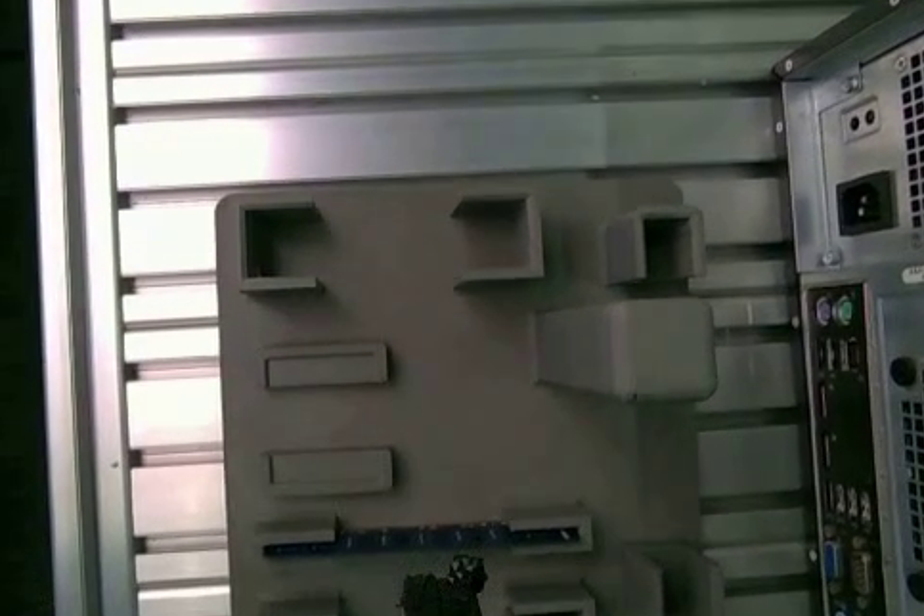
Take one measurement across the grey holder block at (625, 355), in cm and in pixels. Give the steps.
True span ≈ 2.8 cm
Edge pixels: (623, 301), (627, 401)
Apparent span = √((627 - 623)² + (401 - 301)²) = 100 px
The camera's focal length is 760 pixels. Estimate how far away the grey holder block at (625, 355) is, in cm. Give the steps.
Depth = focal length × true span / apparent span = 760 × 2.8 / 100 = 21.3 cm
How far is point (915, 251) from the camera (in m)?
0.29
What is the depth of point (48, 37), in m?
0.35
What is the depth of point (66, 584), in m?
0.34
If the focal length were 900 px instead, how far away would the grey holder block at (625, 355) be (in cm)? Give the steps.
Depth = focal length × true span / apparent span = 900 × 2.8 / 100 = 25.2 cm
